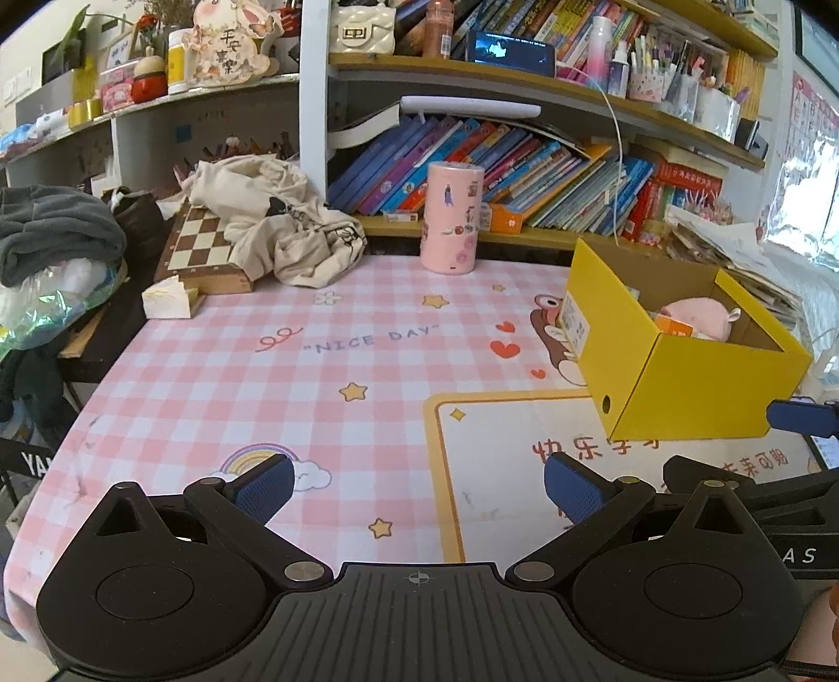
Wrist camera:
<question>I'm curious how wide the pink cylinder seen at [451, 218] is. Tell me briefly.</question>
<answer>Approximately 8.9 centimeters.</answer>
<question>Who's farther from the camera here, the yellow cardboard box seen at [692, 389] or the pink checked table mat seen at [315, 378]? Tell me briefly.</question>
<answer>The pink checked table mat is further away.</answer>
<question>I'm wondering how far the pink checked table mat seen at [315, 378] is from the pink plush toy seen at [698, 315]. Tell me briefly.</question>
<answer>Straight line: 46.0 centimeters.</answer>
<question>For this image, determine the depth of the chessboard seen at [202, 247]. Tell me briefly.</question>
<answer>It's about 47.7 centimeters away.</answer>
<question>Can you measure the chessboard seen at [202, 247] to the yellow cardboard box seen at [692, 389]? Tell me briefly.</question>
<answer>It comes to 61.2 centimeters.</answer>
